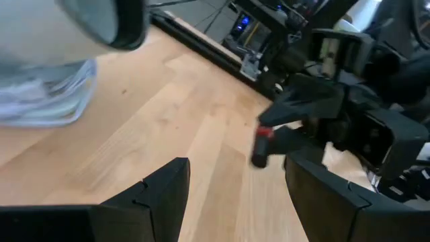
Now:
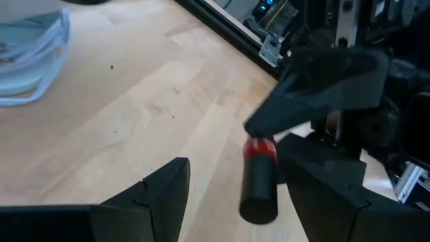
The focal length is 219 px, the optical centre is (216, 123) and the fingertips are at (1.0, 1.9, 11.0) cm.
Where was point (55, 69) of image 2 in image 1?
[88, 96]
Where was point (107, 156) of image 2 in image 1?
[132, 159]
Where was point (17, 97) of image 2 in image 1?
[64, 118]
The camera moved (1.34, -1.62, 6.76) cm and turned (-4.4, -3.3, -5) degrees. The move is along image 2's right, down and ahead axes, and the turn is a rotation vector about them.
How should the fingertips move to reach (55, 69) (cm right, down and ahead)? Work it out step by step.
In image 1: (88, 96)
Lens distortion: small
Without the rotation = (88, 96) rotated by (4.4, 3.3, 5) degrees = (106, 69)
Disparity in x = 106 − 55 = 51 px
Pixels from centre = 106 − 216 = -110 px
Depth = (focal length × move right − pixels from centre × move ahead) / disparity = (219 × 1.34 − (-110) × 6.76) / 51 = (293.46 − (-743.6)) / 51 = 1037.06 / 51 = 20.3 cm
Right of the camera ≈ -15.2 cm
Down from the camera ≈ -5.1 cm
From the fingertips = (right, down, depth) − fingertips = (-15.2, -5.1, 20.3) − (1.0, 1.9, 11.0) = (-16.2, -7.0, 9.3) cm
Between the fingers? no
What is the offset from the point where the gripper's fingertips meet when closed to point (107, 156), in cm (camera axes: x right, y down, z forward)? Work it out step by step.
In image 1: (132, 159)
Lens distortion: small
Without the rotation = (132, 159) rotated by (4.4, 3.3, 5) degrees = (145, 135)
Disparity in x = 145 − 107 = 38 px
Pixels from centre = 145 − 216 = -71 px
Depth = (focal length × move right − pixels from centre × move ahead) / disparity = (219 × 1.34 − (-71) × 6.76) / 38 = (293.46 − (-479.96)) / 38 = 773.42 / 38 = 20.4 cm
Right of the camera = (x − centre x) × depth / focal length = (107 − 216) × 20.4 / 219 = -10.2 cm
Down from the camera = (y − centre y) × depth / focal length = (156 − 123) × 20.4 / 219 = 3.1 cm
From the fingertips = (right, down, depth) − fingertips = (-10.2, 3.1, 20.4) − (1.0, 1.9, 11.0) = (-11.2, 1.2, 9.4) cm
Between the fingers? no
